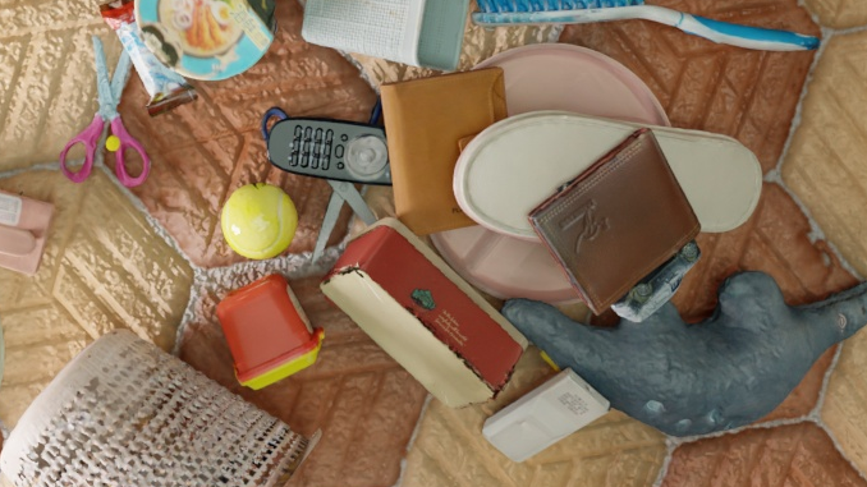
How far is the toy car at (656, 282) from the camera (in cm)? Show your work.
Edges: (620, 318), (701, 253)
Physical size across the view ≈ 8.6 cm
Size in pixels = √((701 − 620)² + (318 − 253)²) = 104 px
Focal length ≈ 1170 px
Depth = focal length × physical size ÷ size in pixels = 1170 × 8.6 ÷ 104 = 96.8 cm
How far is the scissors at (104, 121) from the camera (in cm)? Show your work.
Edges: (102, 44), (67, 177)
Physical size across the view ≈ 11.8 cm
Size in pixels = √((102 − 67)² + (177 − 44)²) = 138 px
Depth = focal length × physical size ÷ size in pixels = 1170 × 11.8 ÷ 138 = 100.0 cm
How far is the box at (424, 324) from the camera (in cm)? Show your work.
Edges: (348, 243), (504, 387)
Physical size across the view ≈ 17.9 cm
Size in pixels = √((504 − 348)² + (387 − 243)²) = 212 px
Depth = focal length × physical size ÷ size in pixels = 1170 × 17.9 ÷ 212 = 98.8 cm
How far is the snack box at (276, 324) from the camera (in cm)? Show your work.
Edges: (247, 284), (290, 376)
Physical size across the view ≈ 8.6 cm
Size in pixels = √((290 − 247)² + (376 − 284)²) = 102 px
Depth = focal length × physical size ÷ size in pixels = 1170 × 8.6 ÷ 102 = 98.6 cm
